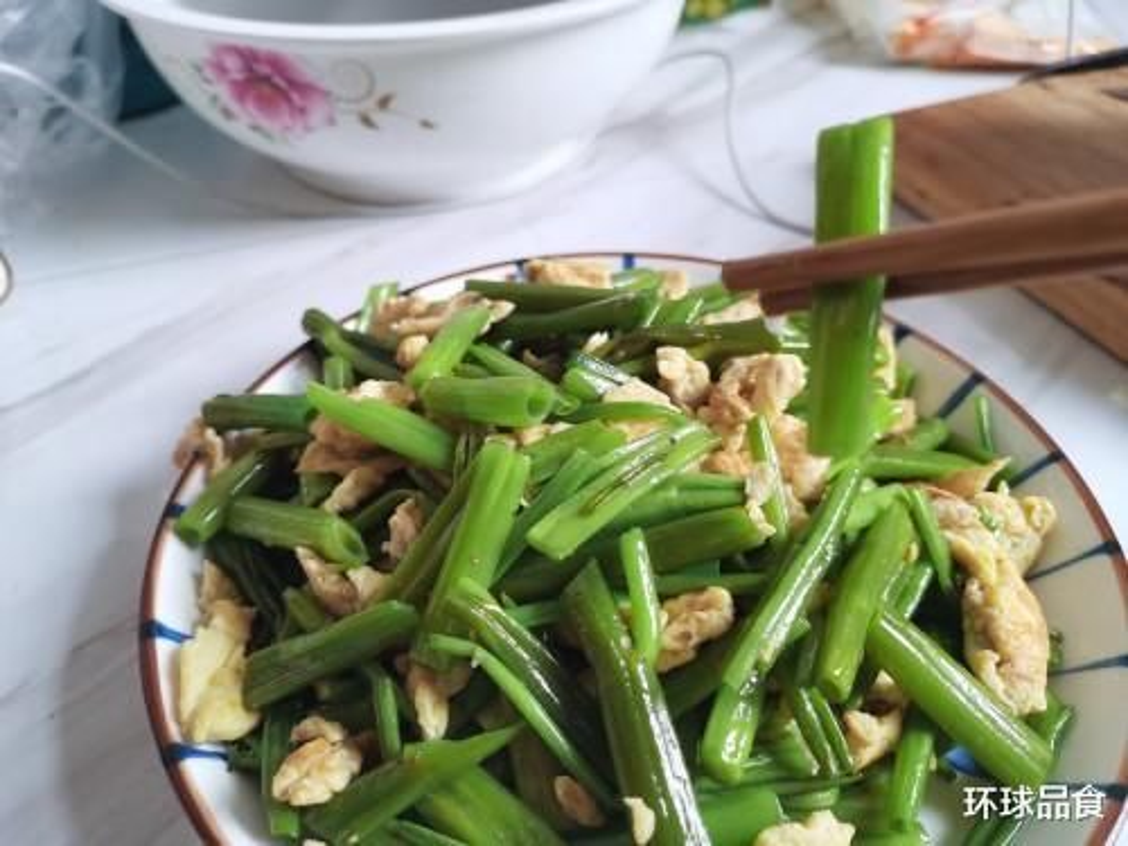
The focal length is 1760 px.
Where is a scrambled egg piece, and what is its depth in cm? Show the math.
Location: (1000, 589)
Opposite edges: (984, 492), (1020, 714)
Span in pixels = √((1020 - 984)² + (714 - 492)²) = 225 px
True span ≈ 5.0 cm
Distance = focal length · true span / span in pixels = 1760 · 5.0 / 225 = 39.1 cm
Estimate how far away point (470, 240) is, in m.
0.587
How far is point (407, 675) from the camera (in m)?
0.381
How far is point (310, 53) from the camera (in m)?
0.502
